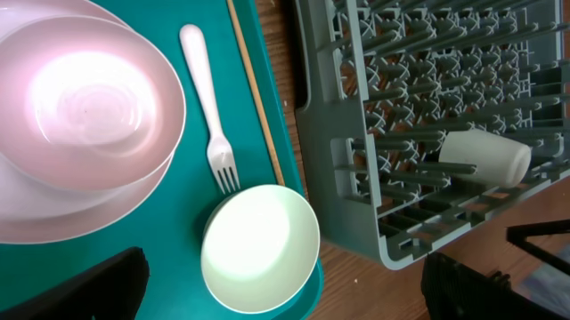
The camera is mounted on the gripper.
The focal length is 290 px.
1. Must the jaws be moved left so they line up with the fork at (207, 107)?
yes
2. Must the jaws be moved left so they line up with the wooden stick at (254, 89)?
yes
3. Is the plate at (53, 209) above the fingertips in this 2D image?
Yes.
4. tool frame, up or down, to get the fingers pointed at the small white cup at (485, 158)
It's down in the gripper's frame.
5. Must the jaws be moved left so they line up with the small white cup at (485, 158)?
no
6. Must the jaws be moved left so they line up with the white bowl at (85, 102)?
yes
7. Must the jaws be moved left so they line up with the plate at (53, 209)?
yes
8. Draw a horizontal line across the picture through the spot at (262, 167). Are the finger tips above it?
No.
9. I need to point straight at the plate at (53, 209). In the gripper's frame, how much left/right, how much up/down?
It's 18.5 cm to the left and 6.3 cm down.
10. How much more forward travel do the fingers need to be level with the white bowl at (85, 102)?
The white bowl at (85, 102): 16.0 cm.
